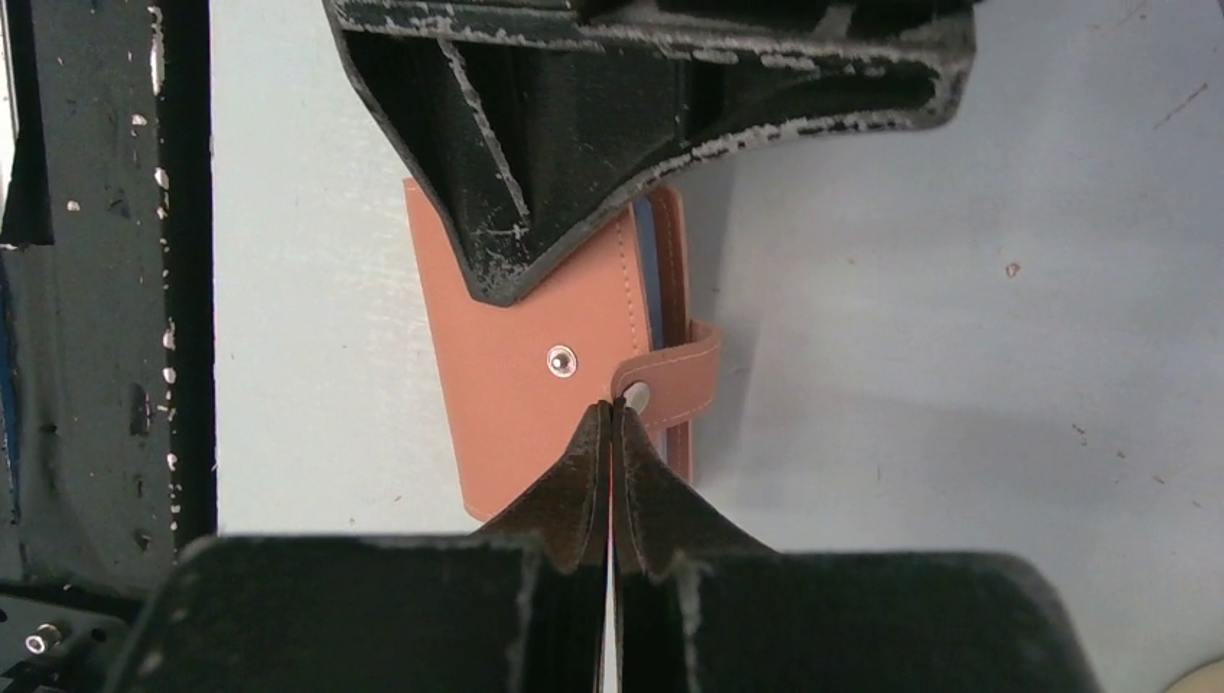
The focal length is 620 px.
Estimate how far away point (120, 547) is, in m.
0.235
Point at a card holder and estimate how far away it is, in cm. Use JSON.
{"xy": [559, 352], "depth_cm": 15.9}
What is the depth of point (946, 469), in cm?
19.9
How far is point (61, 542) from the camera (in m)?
0.234
